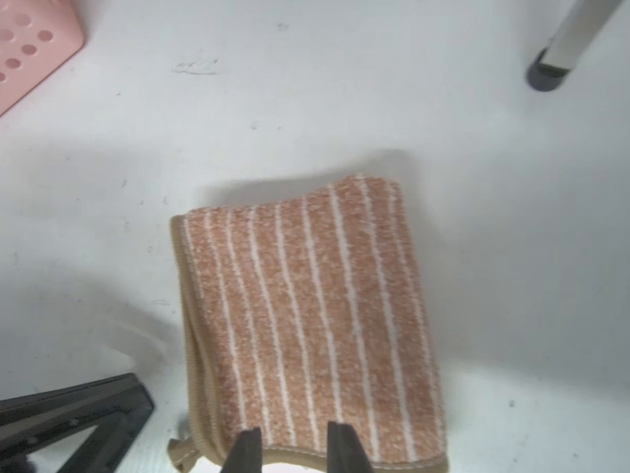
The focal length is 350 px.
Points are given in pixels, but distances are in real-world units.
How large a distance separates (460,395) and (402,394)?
0.037 m

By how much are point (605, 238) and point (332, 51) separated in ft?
0.508

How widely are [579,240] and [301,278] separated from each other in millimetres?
125

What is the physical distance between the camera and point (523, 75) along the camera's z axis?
0.187 metres

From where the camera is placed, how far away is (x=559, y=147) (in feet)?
0.595

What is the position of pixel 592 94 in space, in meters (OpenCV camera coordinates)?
(0.125, -0.061, 0.182)

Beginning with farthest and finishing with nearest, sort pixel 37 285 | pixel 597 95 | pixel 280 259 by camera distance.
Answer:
pixel 37 285, pixel 597 95, pixel 280 259

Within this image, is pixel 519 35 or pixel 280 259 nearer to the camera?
pixel 280 259

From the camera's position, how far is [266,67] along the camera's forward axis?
20.4cm

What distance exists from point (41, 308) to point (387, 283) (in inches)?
8.64

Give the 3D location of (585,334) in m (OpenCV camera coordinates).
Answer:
(0.115, 0.040, 0.171)

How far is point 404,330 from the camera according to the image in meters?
0.156

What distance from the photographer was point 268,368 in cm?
16.5

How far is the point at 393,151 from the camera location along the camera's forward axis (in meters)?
0.190

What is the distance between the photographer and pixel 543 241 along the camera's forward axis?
0.177 metres

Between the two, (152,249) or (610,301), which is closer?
(610,301)

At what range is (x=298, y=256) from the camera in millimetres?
159

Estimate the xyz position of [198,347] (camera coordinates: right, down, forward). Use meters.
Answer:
(-0.059, 0.052, 0.166)

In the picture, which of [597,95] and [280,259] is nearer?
[280,259]

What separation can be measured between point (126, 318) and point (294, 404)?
4.49 inches

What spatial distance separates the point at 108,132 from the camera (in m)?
0.214

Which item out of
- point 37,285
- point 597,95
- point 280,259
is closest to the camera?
point 280,259

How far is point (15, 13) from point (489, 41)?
0.867 feet
